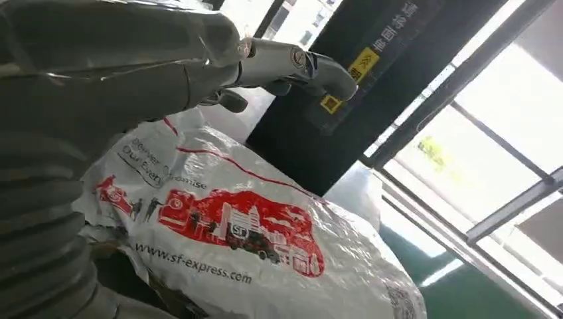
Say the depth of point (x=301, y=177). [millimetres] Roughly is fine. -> 453
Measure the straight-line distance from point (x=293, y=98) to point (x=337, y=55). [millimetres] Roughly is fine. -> 87
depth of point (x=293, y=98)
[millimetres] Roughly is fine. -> 427
